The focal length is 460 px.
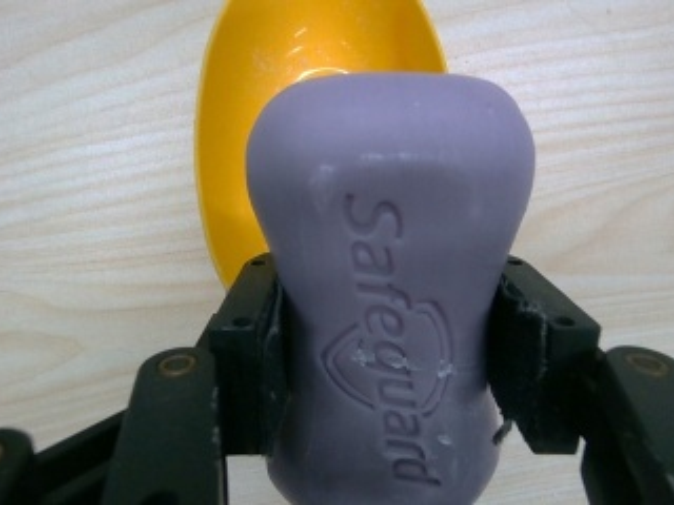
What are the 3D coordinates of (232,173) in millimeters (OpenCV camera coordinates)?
(-32, -24, 140)

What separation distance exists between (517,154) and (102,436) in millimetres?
72

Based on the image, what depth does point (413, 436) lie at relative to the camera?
0.073 meters

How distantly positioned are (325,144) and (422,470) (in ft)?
0.179

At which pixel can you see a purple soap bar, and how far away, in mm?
(394, 261), 65 mm

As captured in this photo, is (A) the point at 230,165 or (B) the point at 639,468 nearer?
(B) the point at 639,468

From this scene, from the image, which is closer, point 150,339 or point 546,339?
point 546,339

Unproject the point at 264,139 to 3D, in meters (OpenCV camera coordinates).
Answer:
(-0.011, -0.016, 0.067)

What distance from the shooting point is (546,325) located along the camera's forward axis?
0.068 meters

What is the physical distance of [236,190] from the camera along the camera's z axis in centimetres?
14.0

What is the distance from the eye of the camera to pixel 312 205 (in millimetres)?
64

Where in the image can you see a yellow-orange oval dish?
(247, 116)

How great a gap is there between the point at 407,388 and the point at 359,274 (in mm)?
20

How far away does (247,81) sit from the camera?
0.452 ft

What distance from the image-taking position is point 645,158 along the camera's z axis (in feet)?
0.643

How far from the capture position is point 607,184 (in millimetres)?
196

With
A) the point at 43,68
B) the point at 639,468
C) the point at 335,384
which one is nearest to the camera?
the point at 639,468

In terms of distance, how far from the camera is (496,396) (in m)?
0.081

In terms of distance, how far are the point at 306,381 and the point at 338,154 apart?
0.038 metres
